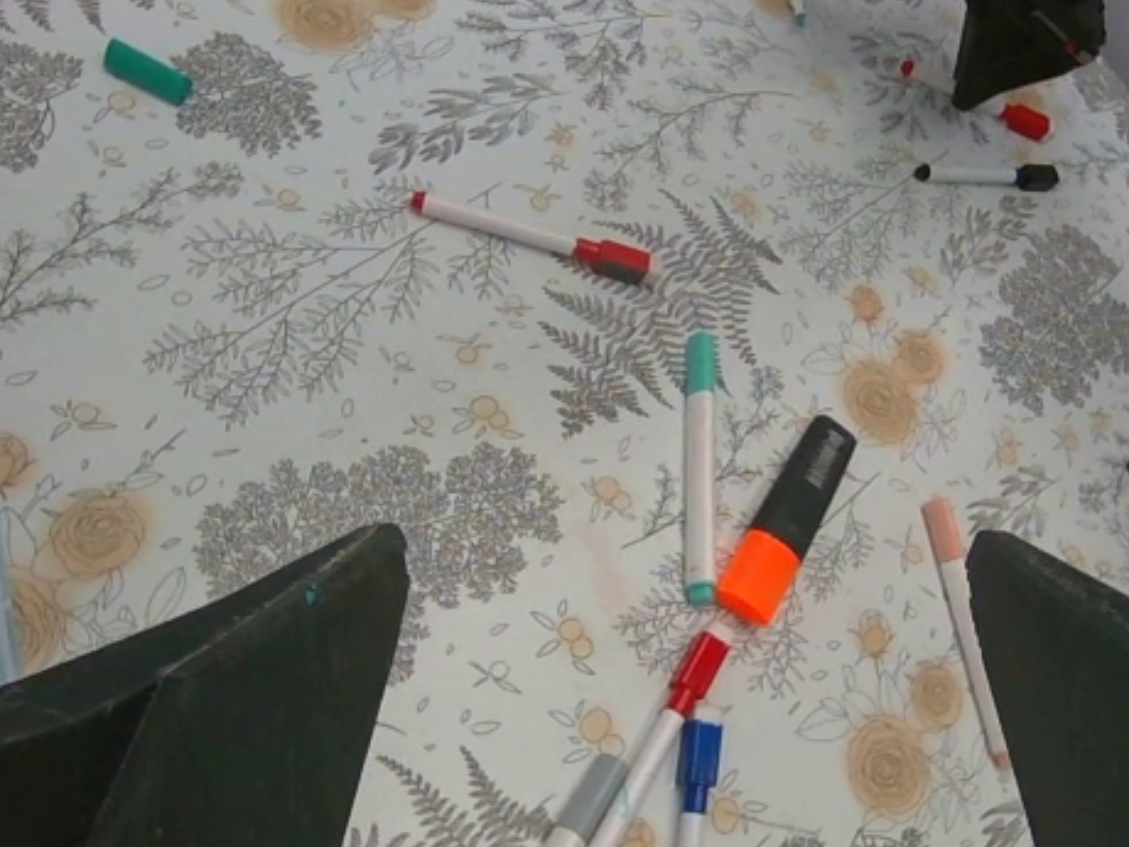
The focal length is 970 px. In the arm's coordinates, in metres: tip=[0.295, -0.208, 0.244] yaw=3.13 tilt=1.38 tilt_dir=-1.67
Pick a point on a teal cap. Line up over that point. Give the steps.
Teal cap: pixel (128, 62)
Where the gripper would land: (430, 758)
Offset right in the image ~ -0.156 m
Offset up in the image ~ 0.250 m
Image right, in the arm's axes = (cos(yaw), sin(yaw)) = (cos(3.13), sin(3.13)) = (-1.000, 0.012)
Image up, in the arm's axes = (-sin(yaw), cos(yaw)) = (-0.012, -1.000)
Move = offset right * image right + offset up * image up = -0.156 * (-1.000, 0.012) + 0.250 * (-0.012, -1.000) = (0.153, -0.252) m
Goal = tip + move = (0.295, -0.208) + (0.153, -0.252) = (0.448, -0.460) m
Distance to move = sqrt(0.153**2 + (-0.252)**2) = 0.295 m
Already lined up (within 0.02 m)? 0.295 >= 0.02, so no
